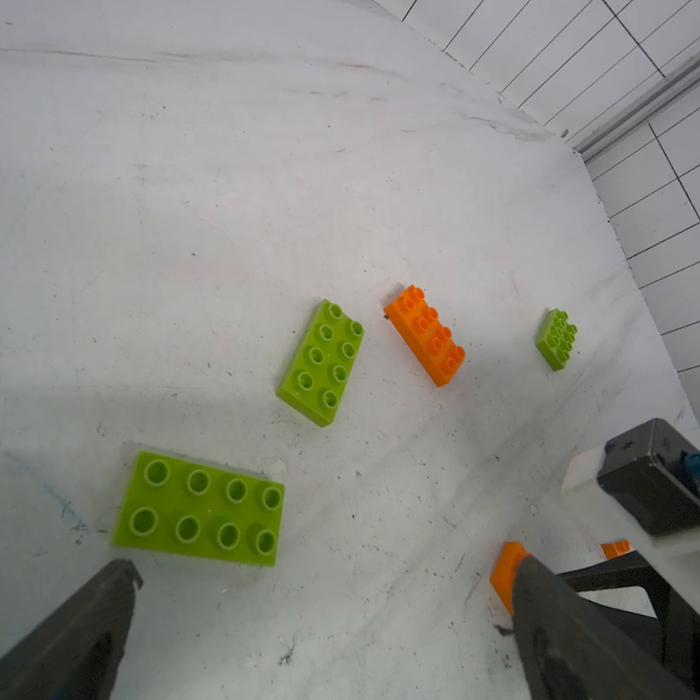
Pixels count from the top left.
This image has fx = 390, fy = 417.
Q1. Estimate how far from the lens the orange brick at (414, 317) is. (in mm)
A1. 266 mm.

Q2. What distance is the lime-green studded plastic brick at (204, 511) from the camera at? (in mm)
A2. 153 mm.

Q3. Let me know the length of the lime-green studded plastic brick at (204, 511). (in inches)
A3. 2.4 in.

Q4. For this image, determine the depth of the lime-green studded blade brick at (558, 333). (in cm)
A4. 37.1 cm.

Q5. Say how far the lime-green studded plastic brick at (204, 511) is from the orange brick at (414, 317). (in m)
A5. 0.179 m.

